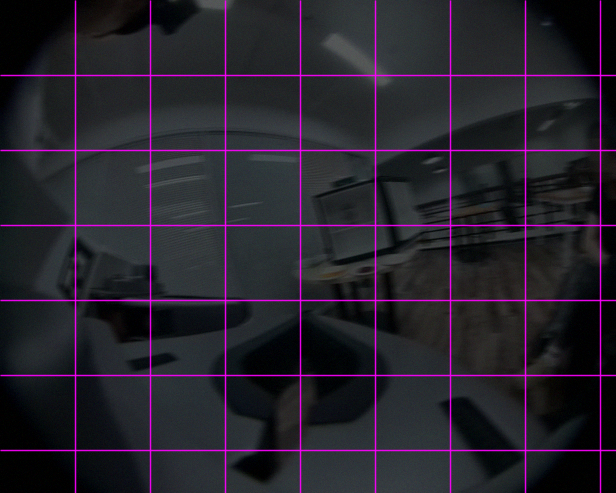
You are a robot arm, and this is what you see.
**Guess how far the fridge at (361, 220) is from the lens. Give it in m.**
roughly 1.07 m

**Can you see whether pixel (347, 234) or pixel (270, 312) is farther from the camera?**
pixel (270, 312)

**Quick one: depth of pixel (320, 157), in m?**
roughly 2.10 m

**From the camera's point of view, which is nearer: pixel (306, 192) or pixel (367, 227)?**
pixel (367, 227)

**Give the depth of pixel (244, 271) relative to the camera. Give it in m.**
roughly 1.32 m

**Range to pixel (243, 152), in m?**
roughly 1.41 m

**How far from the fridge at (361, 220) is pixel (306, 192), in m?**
roughly 1.01 m

